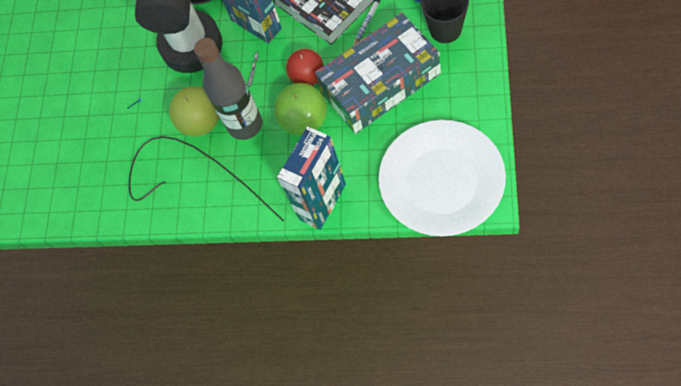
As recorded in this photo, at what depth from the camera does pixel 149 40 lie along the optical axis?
1.45 meters

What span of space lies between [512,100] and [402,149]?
3.669ft

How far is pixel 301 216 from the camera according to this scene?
1.25 m

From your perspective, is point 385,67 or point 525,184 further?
point 525,184

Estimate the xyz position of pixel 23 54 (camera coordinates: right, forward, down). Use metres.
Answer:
(-0.556, 1.470, -0.243)

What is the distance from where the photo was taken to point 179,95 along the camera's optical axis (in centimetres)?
131.4

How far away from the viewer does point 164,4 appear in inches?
48.81

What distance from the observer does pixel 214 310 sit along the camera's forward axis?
220.7 cm

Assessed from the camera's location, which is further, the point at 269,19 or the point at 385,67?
the point at 269,19

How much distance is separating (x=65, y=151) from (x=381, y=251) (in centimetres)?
102.1

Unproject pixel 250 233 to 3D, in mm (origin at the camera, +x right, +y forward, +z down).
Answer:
(-139, 1286, 62)

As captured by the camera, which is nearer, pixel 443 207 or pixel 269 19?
pixel 443 207

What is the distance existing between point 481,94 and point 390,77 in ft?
0.51

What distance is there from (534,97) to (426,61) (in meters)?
1.11

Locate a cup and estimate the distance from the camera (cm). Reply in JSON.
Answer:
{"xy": [445, 13], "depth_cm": 137.5}

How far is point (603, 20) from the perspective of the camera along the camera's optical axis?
237.9 centimetres

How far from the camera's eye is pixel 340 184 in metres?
1.27

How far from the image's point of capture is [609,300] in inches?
81.91
